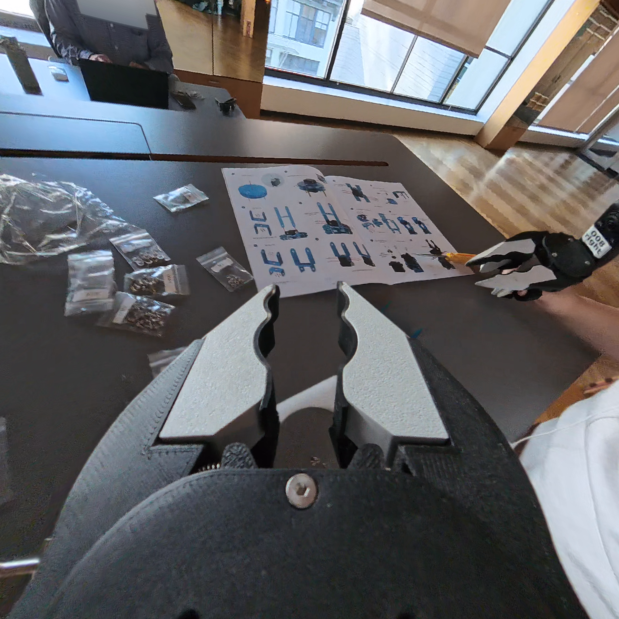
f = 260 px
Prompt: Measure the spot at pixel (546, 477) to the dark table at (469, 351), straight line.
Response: About 6.1in apart.

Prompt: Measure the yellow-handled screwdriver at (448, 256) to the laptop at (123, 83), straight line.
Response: About 59.6in apart.

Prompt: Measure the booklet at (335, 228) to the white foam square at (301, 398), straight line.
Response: About 11.2in apart.

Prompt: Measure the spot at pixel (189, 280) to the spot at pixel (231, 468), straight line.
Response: About 11.6in apart.

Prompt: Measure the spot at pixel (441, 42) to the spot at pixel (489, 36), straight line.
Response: About 33.7in apart.

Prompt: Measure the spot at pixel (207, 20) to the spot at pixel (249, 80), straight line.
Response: About 35.4in apart.

